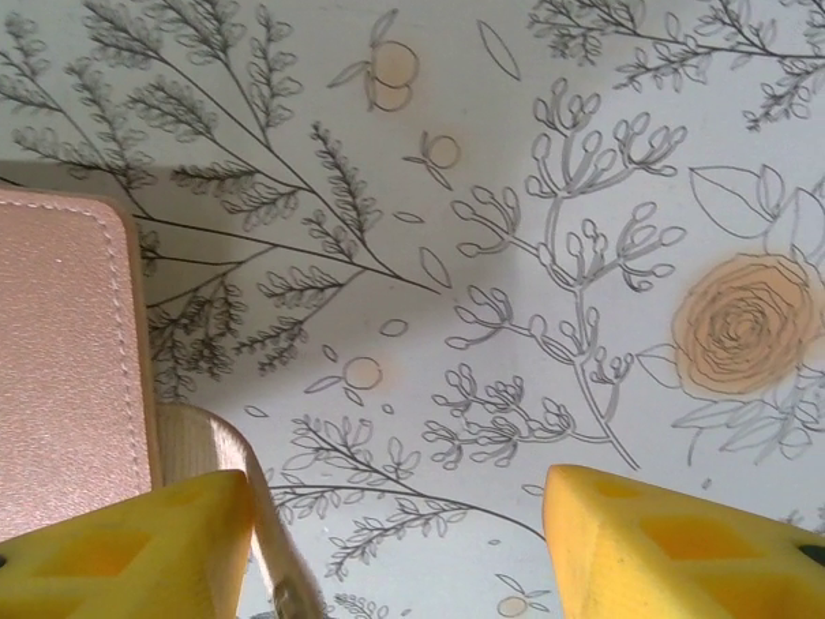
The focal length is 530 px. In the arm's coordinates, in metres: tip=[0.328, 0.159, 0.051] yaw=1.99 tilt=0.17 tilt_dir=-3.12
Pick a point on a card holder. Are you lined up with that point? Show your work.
Card holder: at (53, 413)
Where the gripper would land: (385, 392)
Offset right in the picture ≈ -0.076 m
Offset up in the picture ≈ 0.002 m
Picture right, in the arm's axes = (cos(yaw), sin(yaw)) = (cos(1.99), sin(1.99)) = (-0.407, 0.913)
Picture up, in the arm's axes = (-sin(yaw), cos(yaw)) = (-0.913, -0.407)
Move = offset right * picture right + offset up * picture up = -0.076 * (-0.407, 0.913) + 0.002 * (-0.913, -0.407) = (0.029, -0.070) m
Goal = tip + move = (0.328, 0.159) + (0.029, -0.070) = (0.357, 0.089) m
Distance to move = sqrt(0.029^2 + (-0.070)^2) = 0.076 m
Lined up (within 0.02 m)? 0.076 >= 0.02, so no
